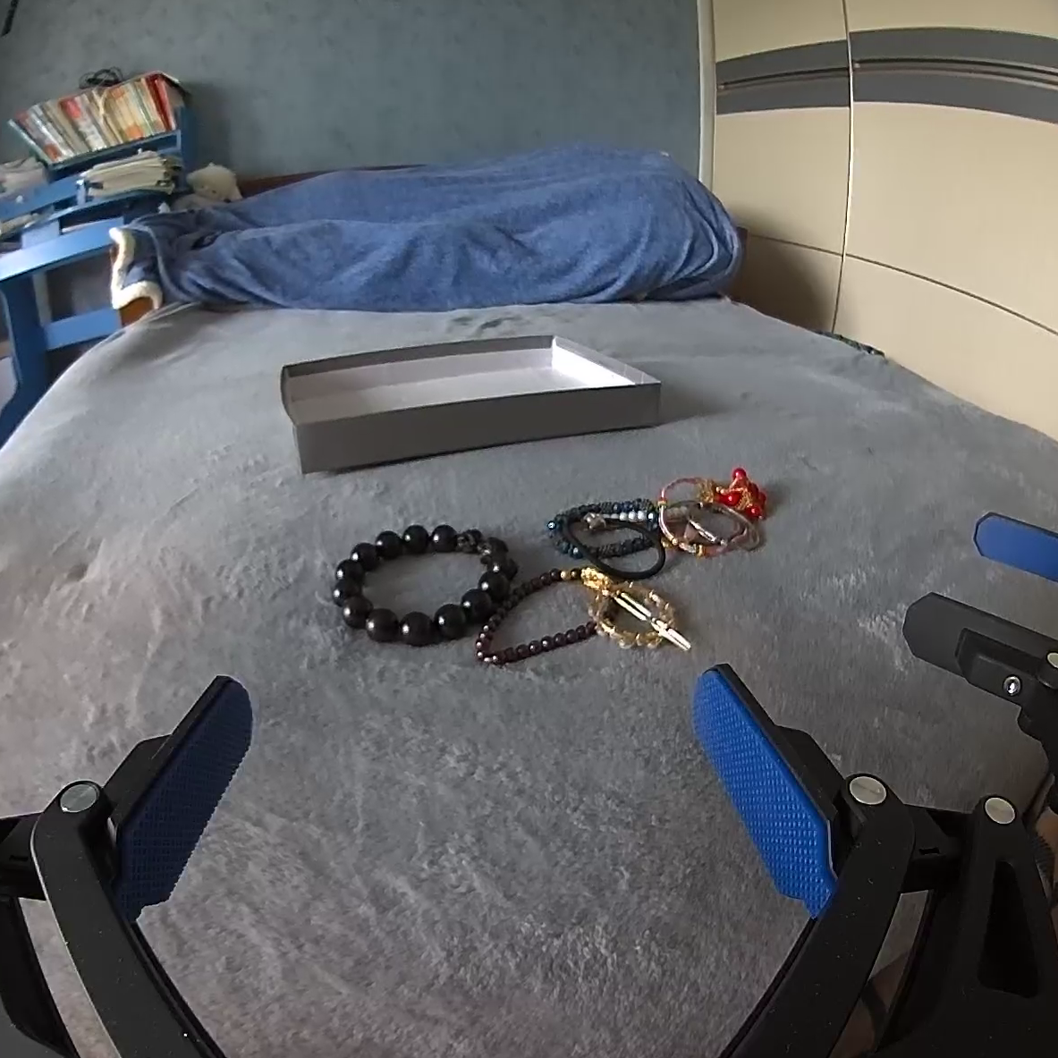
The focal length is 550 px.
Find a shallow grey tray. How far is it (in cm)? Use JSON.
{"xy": [446, 376], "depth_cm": 54.8}
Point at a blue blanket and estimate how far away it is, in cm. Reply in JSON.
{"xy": [555, 222], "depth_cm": 108.1}
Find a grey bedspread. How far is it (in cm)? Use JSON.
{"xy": [456, 876], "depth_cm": 13.5}
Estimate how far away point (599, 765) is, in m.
0.17
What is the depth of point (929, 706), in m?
0.17
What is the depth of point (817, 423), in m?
0.46
